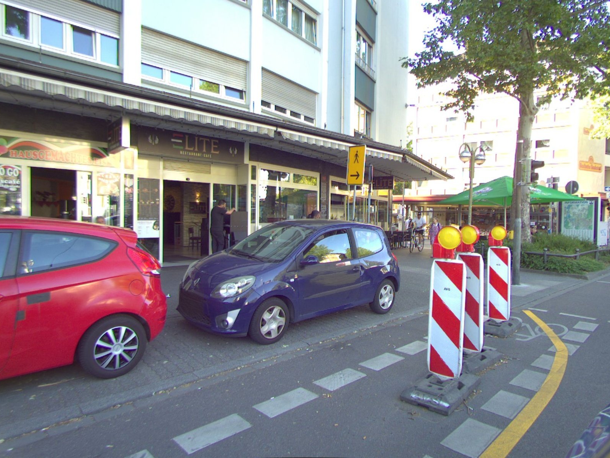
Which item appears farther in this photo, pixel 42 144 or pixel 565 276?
pixel 565 276

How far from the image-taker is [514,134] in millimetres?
30940

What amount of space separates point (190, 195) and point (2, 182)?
923cm

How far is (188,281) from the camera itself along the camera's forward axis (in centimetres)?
494

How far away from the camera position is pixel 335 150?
12663mm

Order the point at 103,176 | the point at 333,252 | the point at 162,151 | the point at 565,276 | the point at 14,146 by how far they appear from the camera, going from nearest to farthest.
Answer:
the point at 333,252
the point at 14,146
the point at 103,176
the point at 162,151
the point at 565,276

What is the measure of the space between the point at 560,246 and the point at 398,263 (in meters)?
8.60

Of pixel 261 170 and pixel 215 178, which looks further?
pixel 261 170

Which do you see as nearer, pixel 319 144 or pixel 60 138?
pixel 60 138

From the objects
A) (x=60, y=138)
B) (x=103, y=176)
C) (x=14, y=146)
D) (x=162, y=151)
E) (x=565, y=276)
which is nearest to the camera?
(x=14, y=146)

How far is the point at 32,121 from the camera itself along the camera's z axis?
777cm

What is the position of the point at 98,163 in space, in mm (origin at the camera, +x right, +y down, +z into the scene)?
(-4689, -1425, 8582)

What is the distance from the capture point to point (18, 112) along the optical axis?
7582 millimetres

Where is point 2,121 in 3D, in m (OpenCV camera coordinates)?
(-5.92, -2.03, 7.43)

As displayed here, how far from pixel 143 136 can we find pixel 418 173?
46.0 feet

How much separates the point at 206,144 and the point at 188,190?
6801 millimetres

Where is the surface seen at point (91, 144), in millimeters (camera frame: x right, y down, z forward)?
(-4786, -1813, 8500)

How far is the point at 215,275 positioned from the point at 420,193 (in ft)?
100

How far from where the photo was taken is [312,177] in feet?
46.2

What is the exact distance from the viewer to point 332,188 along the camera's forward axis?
14.9 m

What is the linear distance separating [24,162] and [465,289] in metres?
9.58

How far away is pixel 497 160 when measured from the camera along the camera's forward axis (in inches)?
1246

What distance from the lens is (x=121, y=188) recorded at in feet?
29.3
